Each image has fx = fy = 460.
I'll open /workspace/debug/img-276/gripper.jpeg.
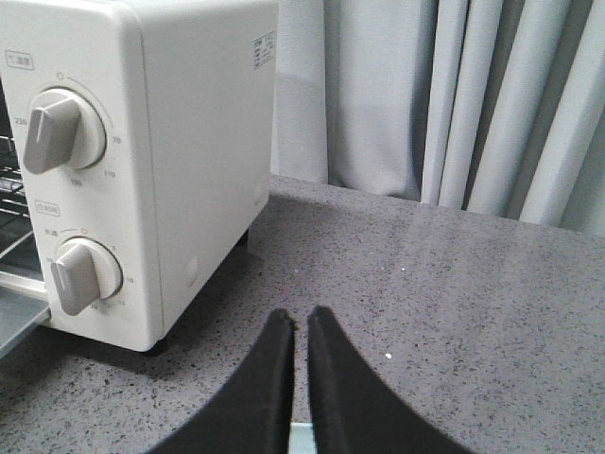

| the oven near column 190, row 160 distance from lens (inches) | 10 |
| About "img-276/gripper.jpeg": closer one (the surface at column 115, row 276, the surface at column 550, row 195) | surface at column 115, row 276 |
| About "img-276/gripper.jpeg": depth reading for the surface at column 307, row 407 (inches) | 4 |
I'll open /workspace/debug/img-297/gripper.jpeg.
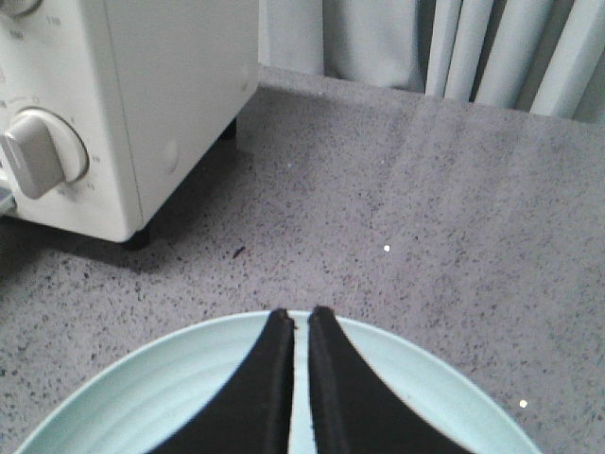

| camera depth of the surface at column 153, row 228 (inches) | 11 |
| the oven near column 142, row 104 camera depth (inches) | 9 |
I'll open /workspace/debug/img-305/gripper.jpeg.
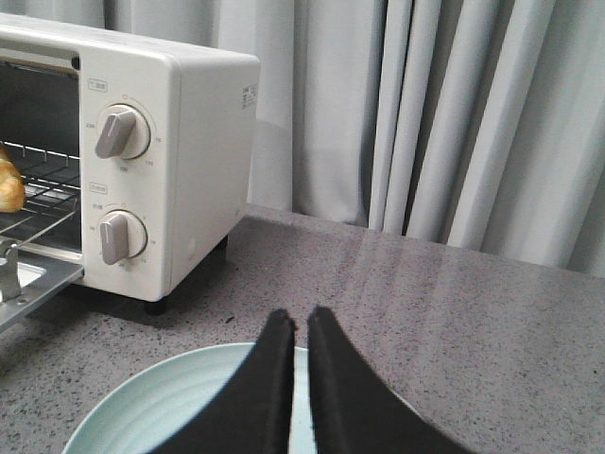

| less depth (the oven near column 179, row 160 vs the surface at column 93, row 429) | surface at column 93, row 429 |
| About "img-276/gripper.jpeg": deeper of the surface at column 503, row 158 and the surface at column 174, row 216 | surface at column 503, row 158 |
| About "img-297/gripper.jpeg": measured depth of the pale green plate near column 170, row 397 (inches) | 8 |
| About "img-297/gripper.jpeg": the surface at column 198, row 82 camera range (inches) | 11 |
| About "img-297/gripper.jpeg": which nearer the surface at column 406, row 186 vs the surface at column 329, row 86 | surface at column 406, row 186 |
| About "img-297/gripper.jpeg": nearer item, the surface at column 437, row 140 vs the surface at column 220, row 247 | surface at column 220, row 247 |
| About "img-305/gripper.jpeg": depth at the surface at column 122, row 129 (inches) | 12 |
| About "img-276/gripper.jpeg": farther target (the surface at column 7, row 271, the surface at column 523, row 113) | surface at column 523, row 113 |
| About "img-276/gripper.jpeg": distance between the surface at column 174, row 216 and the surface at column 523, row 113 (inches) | 16 |
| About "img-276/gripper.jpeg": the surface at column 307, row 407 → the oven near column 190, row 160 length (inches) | 7 |
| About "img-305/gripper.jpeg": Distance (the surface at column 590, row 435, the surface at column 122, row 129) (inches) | 15 |
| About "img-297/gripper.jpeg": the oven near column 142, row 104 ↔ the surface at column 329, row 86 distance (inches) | 12 |
